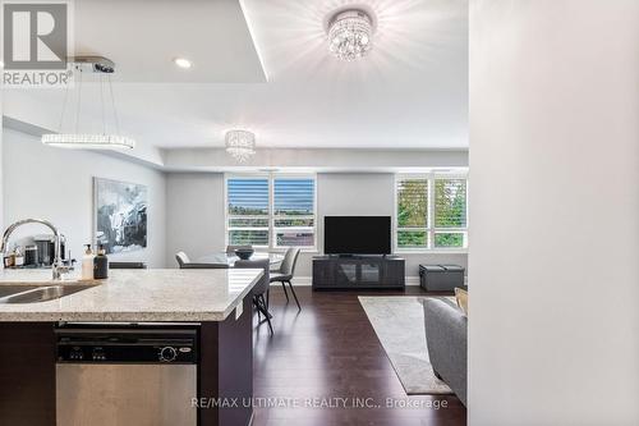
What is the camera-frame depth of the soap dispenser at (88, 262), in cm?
189.9
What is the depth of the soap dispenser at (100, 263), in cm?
193.3
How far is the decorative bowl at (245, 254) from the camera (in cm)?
396.5
